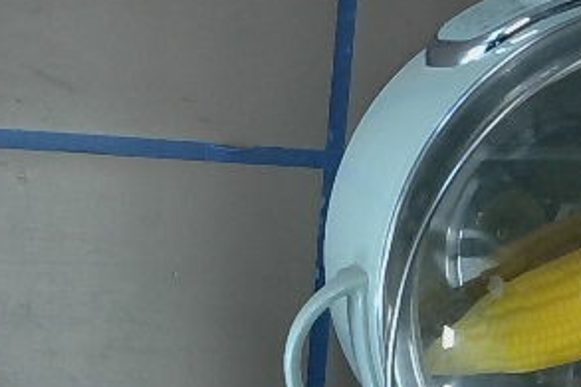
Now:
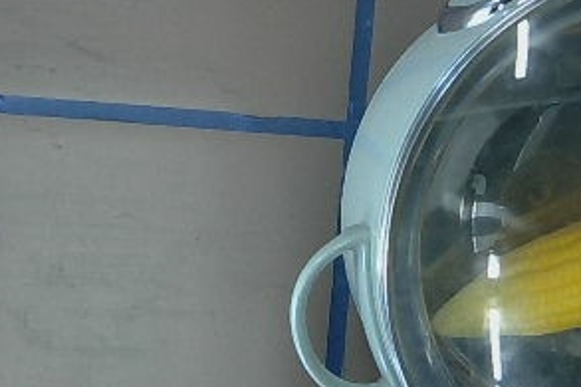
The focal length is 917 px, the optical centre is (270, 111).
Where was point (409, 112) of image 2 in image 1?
[406, 153]
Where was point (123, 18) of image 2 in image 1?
[94, 46]
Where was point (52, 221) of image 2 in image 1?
[19, 258]
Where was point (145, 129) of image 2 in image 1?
[118, 161]
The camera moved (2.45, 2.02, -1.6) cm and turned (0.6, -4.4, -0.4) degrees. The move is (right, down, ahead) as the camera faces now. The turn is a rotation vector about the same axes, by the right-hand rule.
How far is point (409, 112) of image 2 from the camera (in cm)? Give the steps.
Match in image 1: (406, 153)
Lens distortion: small
Without the rotation = (406, 153) rotated by (-0.6, 4.4, 0.4) degrees = (479, 165)
Disparity in x = 479 - 409 = 70 px
Pixels from centre = 479 - 270 = 209 px
Depth = (focal length * move right - pixels from centre * move ahead) / disparity = (917 * 2.45 - 209 * (-1.6)) / 70 = (2246.65 - (-334.4)) / 70 = 2581.05 / 70 = 36.9 cm
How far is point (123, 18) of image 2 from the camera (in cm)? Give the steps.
Match in image 1: (94, 46)
Lens distortion: small
Without the rotation = (94, 46) rotated by (-0.6, 4.4, 0.4) degrees = (167, 55)
Disparity in x = 167 - 123 = 44 px
Pixels from centre = 167 - 270 = -103 px
Depth = (focal length * move right - pixels from centre * move ahead) / disparity = (917 * 2.45 - (-103) * (-1.6)) / 44 = (2246.65 - 164.8) / 44 = 2081.85 / 44 = 47.3 cm
